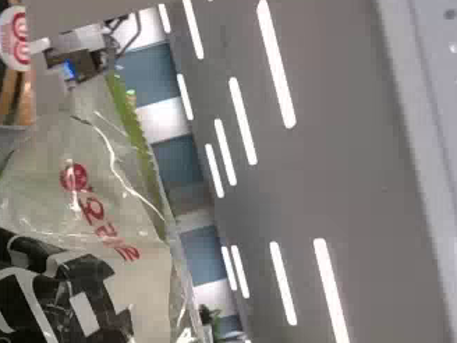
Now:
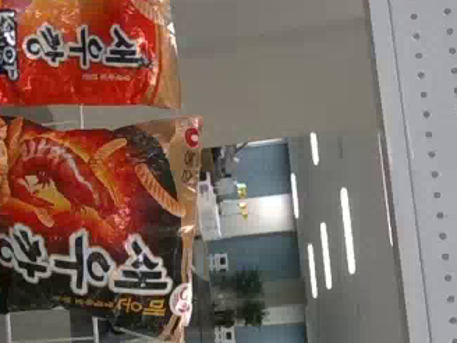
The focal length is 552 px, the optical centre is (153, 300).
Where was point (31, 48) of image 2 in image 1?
out of view
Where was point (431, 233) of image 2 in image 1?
out of view
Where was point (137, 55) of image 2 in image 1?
out of view
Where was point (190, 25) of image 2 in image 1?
out of view
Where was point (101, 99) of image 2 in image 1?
out of view
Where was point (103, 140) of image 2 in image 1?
out of view
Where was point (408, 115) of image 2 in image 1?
out of view
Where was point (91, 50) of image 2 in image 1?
out of view
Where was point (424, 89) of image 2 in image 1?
out of view
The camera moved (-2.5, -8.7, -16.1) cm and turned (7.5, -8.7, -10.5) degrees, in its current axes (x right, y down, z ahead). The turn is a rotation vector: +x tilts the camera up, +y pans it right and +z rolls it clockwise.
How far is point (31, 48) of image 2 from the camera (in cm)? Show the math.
Same point in image 1: out of view, so can't triangulate
Estimated depth: about 41.8 cm
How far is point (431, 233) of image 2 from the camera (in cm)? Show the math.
Same point in image 1: out of view, so can't triangulate
Estimated depth: about 41.5 cm
